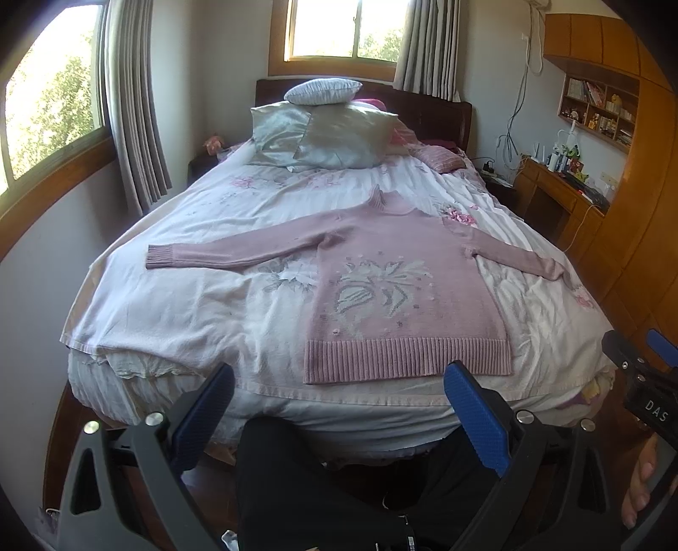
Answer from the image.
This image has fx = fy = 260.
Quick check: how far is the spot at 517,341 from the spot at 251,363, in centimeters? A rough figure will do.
That's roughly 57 centimeters.
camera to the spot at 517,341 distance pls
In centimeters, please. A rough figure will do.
It's about 48 centimeters away.
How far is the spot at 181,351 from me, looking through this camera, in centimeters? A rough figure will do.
It's about 41 centimeters away.
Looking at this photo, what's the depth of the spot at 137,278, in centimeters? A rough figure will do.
Roughly 48 centimeters.
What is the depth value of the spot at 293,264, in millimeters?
622 millimeters from the camera.
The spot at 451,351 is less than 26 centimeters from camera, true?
Nope.
